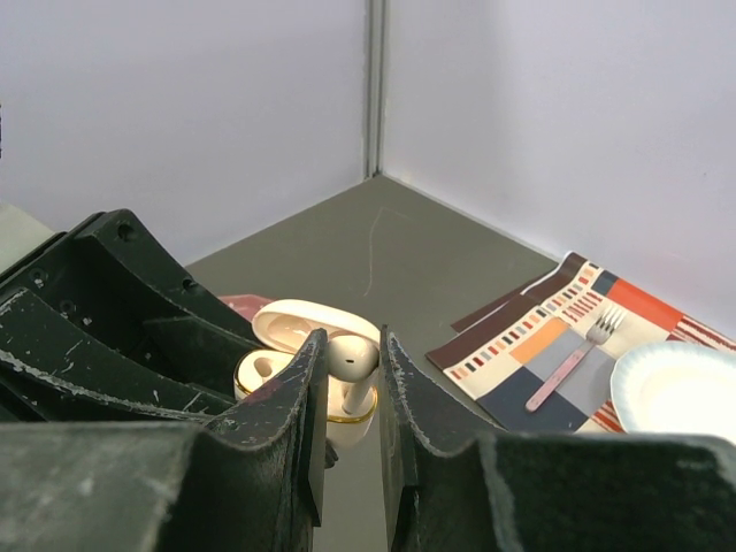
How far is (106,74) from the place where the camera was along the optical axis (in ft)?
1.75

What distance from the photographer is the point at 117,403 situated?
14.5 centimetres

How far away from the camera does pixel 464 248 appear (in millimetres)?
733

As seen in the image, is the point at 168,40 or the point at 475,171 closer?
the point at 168,40

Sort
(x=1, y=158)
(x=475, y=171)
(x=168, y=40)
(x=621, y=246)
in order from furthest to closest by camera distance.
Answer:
(x=475, y=171) → (x=621, y=246) → (x=168, y=40) → (x=1, y=158)

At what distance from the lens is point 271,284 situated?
0.66 m

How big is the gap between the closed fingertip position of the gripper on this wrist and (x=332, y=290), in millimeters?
501

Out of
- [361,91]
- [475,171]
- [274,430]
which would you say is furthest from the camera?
[361,91]

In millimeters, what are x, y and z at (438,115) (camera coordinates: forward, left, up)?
(787, -124, 287)

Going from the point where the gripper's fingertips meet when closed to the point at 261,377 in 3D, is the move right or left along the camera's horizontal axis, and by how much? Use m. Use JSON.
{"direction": "left", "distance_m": 0.036}

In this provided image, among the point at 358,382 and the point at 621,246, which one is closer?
the point at 358,382

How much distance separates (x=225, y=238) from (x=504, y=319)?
18.67 inches

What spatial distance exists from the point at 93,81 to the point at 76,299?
0.49 m

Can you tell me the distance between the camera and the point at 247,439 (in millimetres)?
67

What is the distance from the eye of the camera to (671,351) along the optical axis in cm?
52.4

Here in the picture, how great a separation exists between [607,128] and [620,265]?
20.2 centimetres

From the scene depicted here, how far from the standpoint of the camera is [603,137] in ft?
2.00

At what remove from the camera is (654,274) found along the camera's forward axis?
2.090 feet

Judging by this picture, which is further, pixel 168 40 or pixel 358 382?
pixel 168 40

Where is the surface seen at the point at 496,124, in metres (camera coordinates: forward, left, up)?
(0.714, -0.205, 0.247)

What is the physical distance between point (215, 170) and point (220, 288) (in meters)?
0.19

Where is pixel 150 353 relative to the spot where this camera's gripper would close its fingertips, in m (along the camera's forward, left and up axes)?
(0.043, 0.090, -0.012)

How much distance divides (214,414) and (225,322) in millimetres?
41

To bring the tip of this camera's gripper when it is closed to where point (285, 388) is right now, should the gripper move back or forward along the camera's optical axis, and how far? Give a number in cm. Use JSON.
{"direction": "back", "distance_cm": 5.4}

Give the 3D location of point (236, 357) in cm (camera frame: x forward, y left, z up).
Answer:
(18.4, 5.4, -3.2)

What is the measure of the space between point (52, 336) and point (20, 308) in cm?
1.2

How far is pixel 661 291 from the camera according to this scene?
64.0 cm
